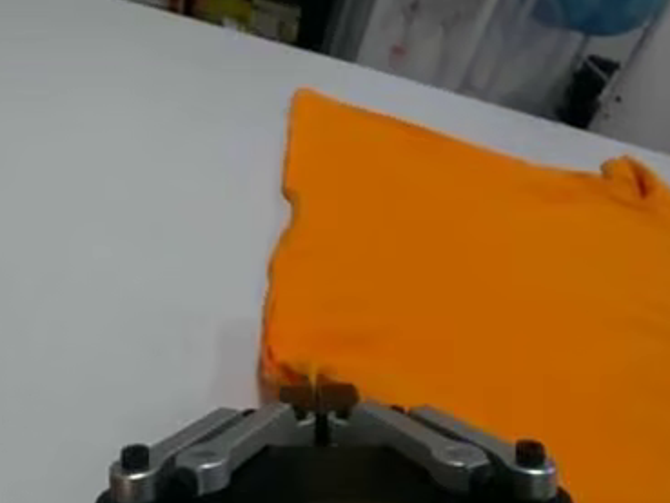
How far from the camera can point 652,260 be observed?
52.7 centimetres

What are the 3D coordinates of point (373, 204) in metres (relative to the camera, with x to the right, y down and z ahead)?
(0.028, -0.036, 0.456)

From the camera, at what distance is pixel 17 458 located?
22.2cm

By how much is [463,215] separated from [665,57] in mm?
1882

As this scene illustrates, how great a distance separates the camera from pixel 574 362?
37.7cm

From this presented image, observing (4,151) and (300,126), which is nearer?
(4,151)

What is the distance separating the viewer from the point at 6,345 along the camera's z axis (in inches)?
10.17

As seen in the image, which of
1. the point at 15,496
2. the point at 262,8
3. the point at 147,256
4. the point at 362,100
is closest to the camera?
the point at 15,496

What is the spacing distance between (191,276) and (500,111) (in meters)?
0.530

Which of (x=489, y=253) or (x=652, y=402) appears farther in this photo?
(x=489, y=253)

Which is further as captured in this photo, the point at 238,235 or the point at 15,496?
the point at 238,235

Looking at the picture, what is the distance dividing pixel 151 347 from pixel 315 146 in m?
0.264

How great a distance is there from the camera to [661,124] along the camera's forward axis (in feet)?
6.999

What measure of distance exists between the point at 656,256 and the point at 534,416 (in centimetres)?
28.1

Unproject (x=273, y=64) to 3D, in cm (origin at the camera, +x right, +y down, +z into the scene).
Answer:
(-6.7, -20.1, 63.8)

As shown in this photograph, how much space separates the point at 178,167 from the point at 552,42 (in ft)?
6.025

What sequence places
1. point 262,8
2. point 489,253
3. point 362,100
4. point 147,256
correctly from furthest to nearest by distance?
point 262,8 → point 362,100 → point 489,253 → point 147,256

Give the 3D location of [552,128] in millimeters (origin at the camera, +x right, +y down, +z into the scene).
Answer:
(264, -151, 751)

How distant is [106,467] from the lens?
0.233 meters

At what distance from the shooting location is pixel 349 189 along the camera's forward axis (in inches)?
18.12

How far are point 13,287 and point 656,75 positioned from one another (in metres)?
2.204

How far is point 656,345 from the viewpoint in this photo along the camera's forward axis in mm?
418

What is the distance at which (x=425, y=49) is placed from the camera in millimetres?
1587
